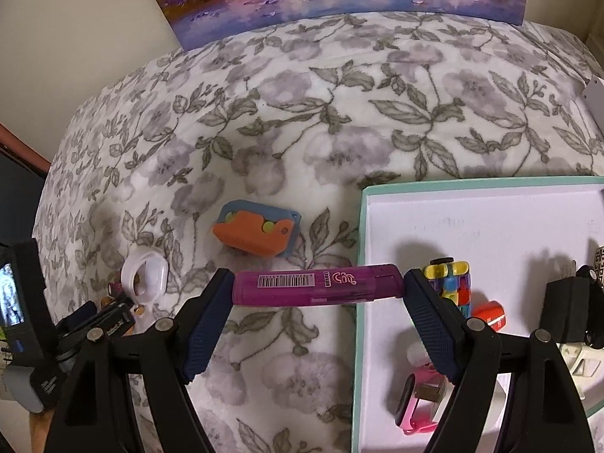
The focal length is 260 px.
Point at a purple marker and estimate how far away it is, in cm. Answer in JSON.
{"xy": [361, 284], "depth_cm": 11.0}
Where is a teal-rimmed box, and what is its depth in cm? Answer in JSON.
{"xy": [525, 181], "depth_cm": 15.6}
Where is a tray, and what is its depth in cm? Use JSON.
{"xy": [516, 230], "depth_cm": 16.7}
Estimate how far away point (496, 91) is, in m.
0.213
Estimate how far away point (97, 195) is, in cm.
30.0
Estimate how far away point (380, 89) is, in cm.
24.1
